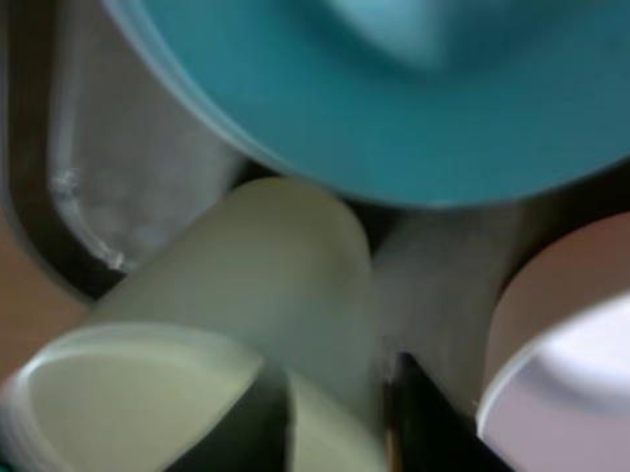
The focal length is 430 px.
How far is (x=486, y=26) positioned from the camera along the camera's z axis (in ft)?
0.347

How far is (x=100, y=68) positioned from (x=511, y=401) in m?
0.186

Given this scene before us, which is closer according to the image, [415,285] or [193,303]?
[193,303]

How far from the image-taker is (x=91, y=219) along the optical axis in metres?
0.170

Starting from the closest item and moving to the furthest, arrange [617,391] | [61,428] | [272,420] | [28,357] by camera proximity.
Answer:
1. [272,420]
2. [61,428]
3. [617,391]
4. [28,357]

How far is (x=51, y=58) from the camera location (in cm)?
13.7

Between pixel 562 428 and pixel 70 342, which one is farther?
pixel 562 428

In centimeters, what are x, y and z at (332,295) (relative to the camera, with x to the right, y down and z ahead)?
(0.4, 1.4, 10.1)

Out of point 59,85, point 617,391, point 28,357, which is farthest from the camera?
point 28,357

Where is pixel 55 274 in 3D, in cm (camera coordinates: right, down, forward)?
(-11.1, 1.7, 18.9)

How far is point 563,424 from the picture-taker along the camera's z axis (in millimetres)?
172

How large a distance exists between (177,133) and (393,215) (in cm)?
7.7

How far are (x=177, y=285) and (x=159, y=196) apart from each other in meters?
0.081

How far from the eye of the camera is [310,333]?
0.283 feet

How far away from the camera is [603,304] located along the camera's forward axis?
0.340 feet

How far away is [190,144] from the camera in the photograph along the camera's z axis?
0.476ft

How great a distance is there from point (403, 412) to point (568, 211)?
0.094m

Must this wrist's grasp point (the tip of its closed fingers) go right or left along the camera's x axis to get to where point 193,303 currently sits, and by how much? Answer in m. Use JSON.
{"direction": "left", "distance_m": 0.028}

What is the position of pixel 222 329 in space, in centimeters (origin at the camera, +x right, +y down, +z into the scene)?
(-1.6, 1.7, 7.7)

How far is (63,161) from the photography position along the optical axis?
15.8 centimetres

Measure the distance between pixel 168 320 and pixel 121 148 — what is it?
96 millimetres

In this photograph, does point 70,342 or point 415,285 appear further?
point 415,285

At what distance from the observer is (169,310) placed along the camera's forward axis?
8.0 centimetres

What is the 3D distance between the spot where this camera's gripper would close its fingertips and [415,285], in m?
0.074

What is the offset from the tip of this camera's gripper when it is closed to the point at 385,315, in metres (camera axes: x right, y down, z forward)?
(0.023, -0.003, 0.074)

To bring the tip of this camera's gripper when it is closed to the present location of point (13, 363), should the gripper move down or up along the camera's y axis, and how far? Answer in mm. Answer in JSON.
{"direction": "down", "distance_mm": 33}

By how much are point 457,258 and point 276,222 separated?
72mm
